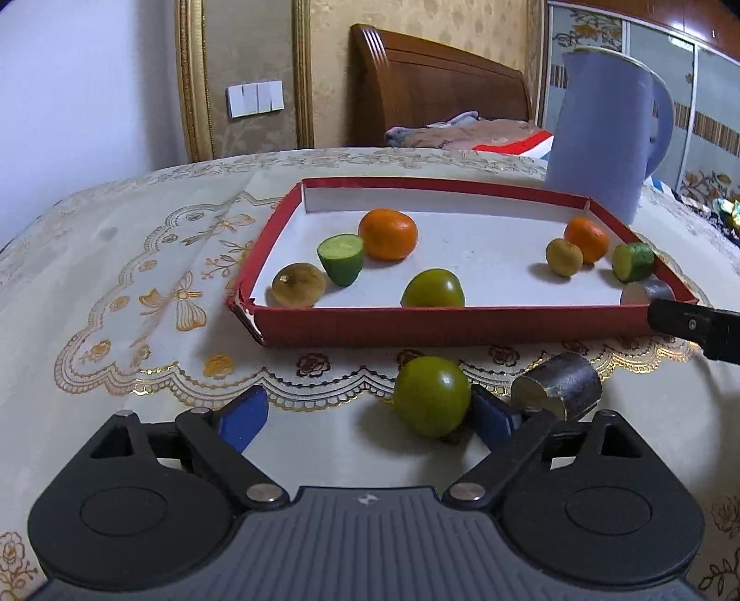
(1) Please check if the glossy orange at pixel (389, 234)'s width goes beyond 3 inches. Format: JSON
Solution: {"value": false}
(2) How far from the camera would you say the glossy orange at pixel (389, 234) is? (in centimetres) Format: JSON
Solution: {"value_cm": 24.2}
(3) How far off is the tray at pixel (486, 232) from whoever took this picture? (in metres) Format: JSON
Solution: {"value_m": 0.299}
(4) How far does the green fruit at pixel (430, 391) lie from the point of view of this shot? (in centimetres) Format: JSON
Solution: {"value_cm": 12.4}
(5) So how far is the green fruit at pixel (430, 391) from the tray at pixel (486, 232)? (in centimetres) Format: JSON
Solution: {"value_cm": 21.9}
